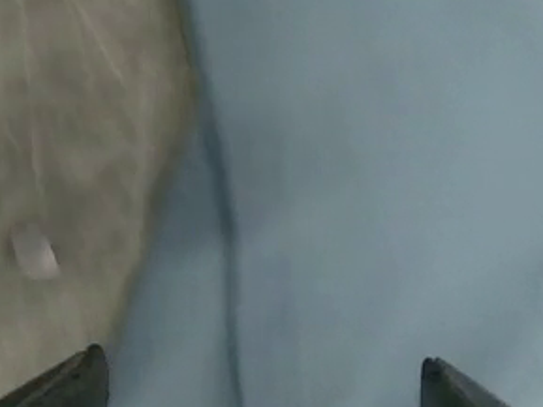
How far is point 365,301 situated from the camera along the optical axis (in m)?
0.247

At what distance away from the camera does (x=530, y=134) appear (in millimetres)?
278

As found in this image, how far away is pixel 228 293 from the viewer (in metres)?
0.218

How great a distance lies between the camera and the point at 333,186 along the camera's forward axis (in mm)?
234

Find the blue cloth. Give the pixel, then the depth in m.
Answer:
(481, 111), 0.263 m

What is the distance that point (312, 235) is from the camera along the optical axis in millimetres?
232

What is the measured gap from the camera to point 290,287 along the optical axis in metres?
0.230

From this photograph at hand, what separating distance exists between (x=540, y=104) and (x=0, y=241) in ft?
0.650

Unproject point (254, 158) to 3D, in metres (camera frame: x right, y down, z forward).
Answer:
(-0.005, -0.013, 0.217)

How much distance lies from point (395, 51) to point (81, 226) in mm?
114

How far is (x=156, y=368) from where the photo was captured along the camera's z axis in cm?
20.8

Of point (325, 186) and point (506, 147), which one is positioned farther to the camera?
point (506, 147)

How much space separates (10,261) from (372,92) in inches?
4.75

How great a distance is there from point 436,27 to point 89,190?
12.7 centimetres

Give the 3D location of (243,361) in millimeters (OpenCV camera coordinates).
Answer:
(-9, 49, 224)

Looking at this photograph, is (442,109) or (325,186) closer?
(325,186)

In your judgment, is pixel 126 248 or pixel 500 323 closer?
pixel 126 248

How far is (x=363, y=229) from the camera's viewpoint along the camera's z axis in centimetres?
24.2
